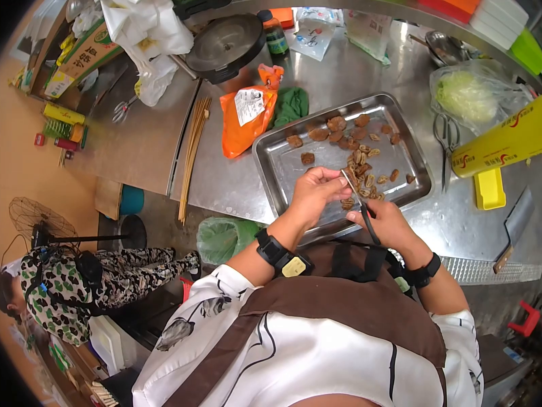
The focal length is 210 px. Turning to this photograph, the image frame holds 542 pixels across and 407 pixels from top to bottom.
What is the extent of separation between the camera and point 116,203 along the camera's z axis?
4.235 feet

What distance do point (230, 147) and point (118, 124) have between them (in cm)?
70.3

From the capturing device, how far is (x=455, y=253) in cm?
39.0

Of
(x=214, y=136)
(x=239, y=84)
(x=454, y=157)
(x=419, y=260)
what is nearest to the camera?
(x=419, y=260)

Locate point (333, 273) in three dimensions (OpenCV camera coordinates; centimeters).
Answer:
(9.2, 10.4, 28.7)

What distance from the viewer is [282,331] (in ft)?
0.542

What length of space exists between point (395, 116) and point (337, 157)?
19.4 centimetres

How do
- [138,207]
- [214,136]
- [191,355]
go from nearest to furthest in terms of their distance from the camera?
[191,355] → [214,136] → [138,207]

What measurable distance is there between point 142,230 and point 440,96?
212.8 centimetres

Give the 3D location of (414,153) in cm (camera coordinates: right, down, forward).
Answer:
(34.4, -11.9, 40.7)

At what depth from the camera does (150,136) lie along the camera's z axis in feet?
2.221

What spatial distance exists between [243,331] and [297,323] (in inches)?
2.20

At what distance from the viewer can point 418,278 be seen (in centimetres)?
27.4

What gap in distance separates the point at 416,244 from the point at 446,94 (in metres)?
0.403

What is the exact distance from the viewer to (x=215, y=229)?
120.0 cm

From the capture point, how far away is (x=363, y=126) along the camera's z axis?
0.460 m

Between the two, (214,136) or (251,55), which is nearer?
(251,55)

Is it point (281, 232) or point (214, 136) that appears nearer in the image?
point (281, 232)

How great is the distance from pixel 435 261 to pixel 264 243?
29.4 centimetres

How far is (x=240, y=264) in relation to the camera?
13.03 inches

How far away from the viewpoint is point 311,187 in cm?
33.4

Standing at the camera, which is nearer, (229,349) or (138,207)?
(229,349)

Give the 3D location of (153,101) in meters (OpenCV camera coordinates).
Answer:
(-0.462, -0.385, 0.647)
